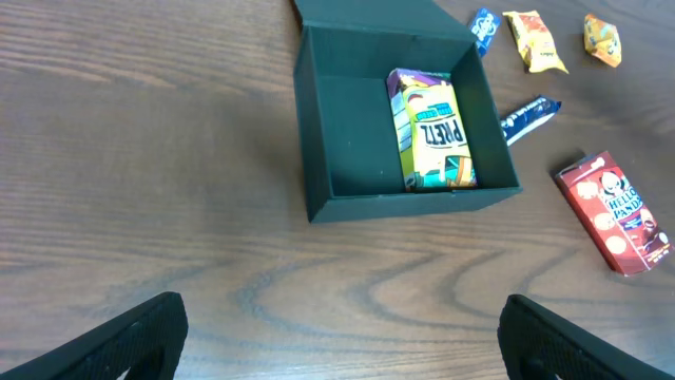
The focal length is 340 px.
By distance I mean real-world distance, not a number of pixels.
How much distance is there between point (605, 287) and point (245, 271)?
0.43 meters

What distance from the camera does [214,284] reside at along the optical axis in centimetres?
31.0

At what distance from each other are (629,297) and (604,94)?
317 mm

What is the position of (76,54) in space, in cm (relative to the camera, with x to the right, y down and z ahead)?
(-26.9, -13.9, 34.5)

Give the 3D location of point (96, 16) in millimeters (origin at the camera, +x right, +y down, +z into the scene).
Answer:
(-262, -187, 364)

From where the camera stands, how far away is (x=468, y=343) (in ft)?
1.16

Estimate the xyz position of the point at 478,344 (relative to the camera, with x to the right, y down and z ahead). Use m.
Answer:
(0.144, 0.161, 0.355)

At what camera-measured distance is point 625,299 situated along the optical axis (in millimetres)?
424

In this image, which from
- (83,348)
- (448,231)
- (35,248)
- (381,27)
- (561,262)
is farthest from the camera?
(561,262)

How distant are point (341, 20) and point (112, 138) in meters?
0.25

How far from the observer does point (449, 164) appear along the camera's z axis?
0.38m

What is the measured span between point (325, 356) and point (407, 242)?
0.466ft

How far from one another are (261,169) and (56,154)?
18.4 centimetres

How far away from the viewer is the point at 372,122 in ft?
1.34

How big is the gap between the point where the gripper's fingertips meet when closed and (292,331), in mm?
242

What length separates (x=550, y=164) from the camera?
1.521 ft

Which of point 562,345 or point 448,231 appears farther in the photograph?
point 448,231

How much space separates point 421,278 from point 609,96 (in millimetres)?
461

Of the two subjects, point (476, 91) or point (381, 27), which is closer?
point (381, 27)

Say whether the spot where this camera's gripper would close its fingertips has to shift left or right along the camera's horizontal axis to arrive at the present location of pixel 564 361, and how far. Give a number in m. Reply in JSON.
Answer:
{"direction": "right", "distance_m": 0.046}

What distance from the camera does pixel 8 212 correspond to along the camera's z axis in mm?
286

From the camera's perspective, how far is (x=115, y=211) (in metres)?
0.31

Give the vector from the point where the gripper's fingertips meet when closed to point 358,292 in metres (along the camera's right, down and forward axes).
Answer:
(0.018, 0.068, 0.245)

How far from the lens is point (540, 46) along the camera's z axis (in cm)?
50.1

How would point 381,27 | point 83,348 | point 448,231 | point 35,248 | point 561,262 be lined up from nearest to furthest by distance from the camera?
point 83,348 < point 35,248 < point 381,27 < point 448,231 < point 561,262

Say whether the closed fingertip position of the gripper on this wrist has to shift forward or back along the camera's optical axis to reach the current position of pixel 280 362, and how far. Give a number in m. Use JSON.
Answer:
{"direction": "forward", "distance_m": 0.208}

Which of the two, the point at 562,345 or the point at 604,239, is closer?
the point at 562,345
